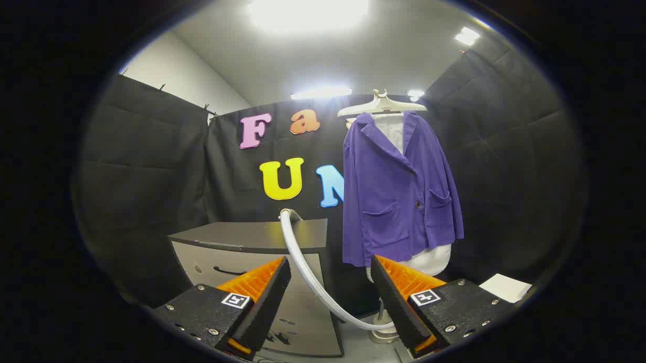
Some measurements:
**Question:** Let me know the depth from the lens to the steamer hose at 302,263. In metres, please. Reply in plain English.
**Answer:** The depth of the steamer hose at 302,263 is 0.297m.

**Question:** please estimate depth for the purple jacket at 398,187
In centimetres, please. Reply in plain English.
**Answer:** In this image, the depth of the purple jacket at 398,187 is roughly 53.1cm.

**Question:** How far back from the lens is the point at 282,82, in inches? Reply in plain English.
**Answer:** The point at 282,82 lies at roughly 93.2in from the camera.

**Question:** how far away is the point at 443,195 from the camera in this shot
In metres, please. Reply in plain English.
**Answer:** Measured from the camera, the point at 443,195 is 0.490m away.

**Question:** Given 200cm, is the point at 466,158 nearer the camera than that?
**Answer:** yes

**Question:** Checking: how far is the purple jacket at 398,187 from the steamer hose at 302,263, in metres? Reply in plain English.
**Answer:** The distance from the purple jacket at 398,187 to the steamer hose at 302,263 is 0.408m.

